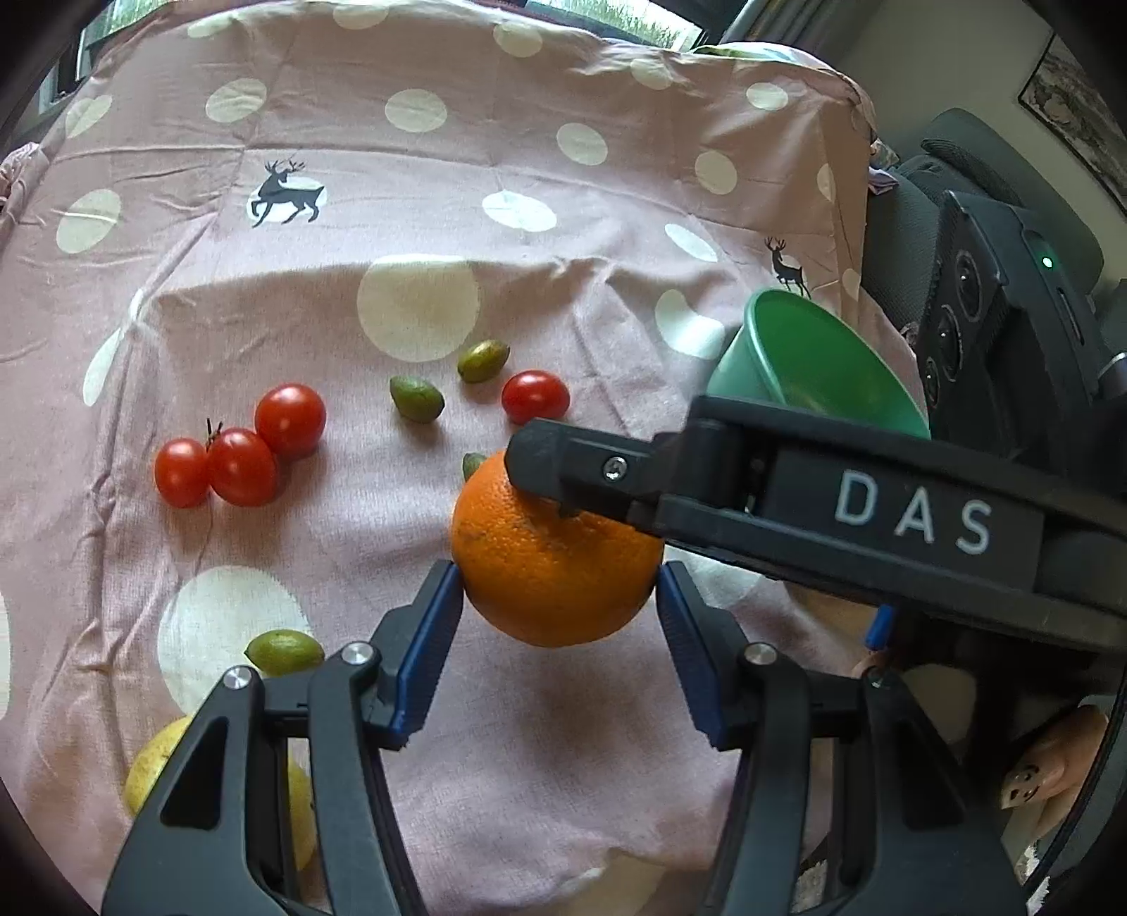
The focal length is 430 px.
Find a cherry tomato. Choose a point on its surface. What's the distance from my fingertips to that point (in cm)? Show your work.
Where the fingertips would meet: at (564, 573), depth ≈ 13.1 cm
Cherry tomato: at (534, 392), depth ≈ 19.4 cm
Forward = object depth − fingertip depth = 19.4 − 13.1 = 6.3 cm
Right of the fingertips ≈ -1.4 cm
Down from the fingertips ≈ -6.6 cm
Straight-line distance = √(forward² + right² + down²) = √(6.3² + (-1.4)² + (-6.6)²) = 9.2 cm
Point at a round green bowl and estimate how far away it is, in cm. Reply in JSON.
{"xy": [792, 354], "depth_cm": 27.2}
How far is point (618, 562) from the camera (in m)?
0.104
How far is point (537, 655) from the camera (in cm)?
14.9
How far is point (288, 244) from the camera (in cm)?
20.0
